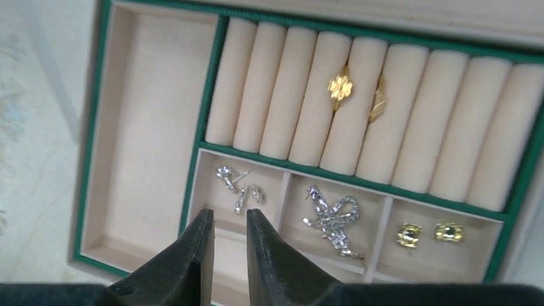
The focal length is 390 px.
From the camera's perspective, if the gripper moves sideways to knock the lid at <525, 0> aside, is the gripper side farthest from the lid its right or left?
Left.
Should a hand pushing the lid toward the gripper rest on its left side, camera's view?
No.
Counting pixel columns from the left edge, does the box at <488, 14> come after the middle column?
Yes.
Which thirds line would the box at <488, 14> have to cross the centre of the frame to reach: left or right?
Left.
